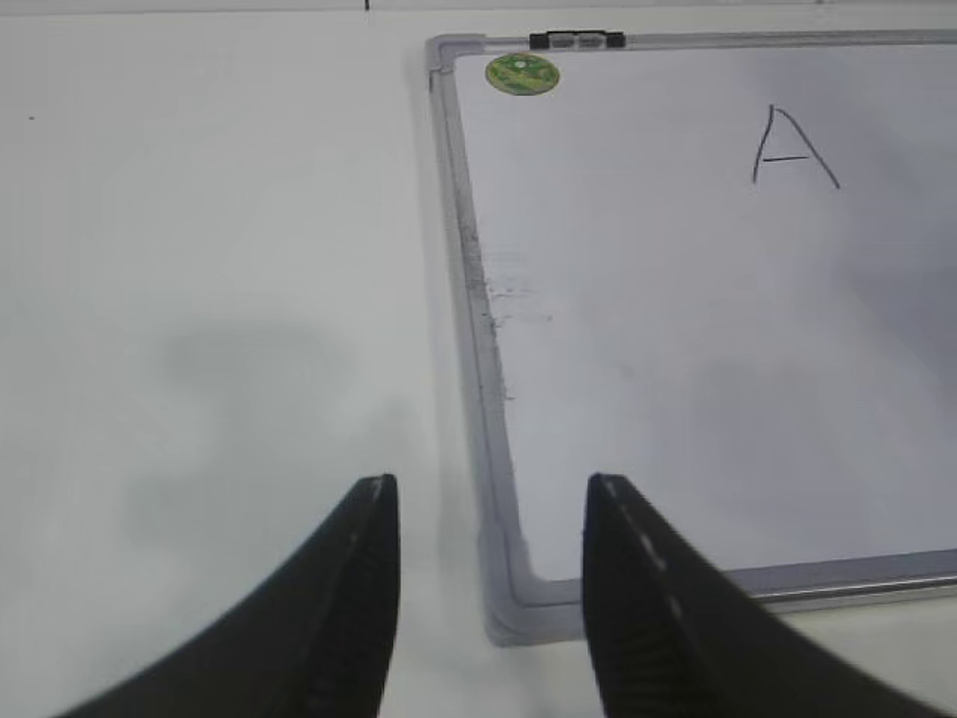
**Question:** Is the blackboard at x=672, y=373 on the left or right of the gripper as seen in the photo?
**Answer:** right

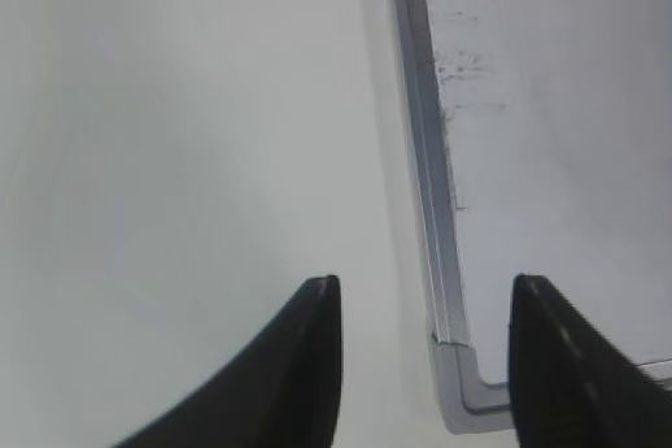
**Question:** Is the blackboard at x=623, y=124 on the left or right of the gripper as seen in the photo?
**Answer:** right

